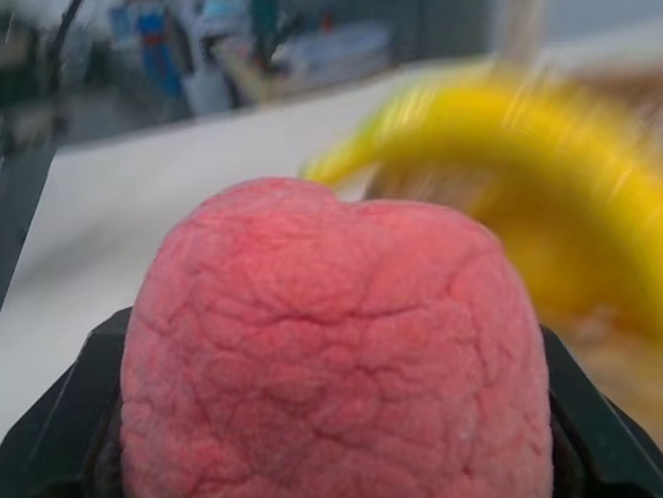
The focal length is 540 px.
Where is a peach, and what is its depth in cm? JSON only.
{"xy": [333, 403], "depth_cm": 5.2}
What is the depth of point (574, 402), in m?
0.066
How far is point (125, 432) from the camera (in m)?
0.060
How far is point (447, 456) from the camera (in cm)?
5.2
